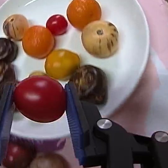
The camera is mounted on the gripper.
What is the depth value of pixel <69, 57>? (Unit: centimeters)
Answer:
22.3 cm
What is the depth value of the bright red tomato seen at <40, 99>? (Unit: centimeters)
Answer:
10.7 cm
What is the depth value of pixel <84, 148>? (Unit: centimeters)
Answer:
7.5 cm
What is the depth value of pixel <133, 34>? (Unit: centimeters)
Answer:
23.6 cm
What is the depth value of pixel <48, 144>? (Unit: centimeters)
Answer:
22.9 cm
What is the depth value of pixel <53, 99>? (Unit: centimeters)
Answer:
11.0 cm
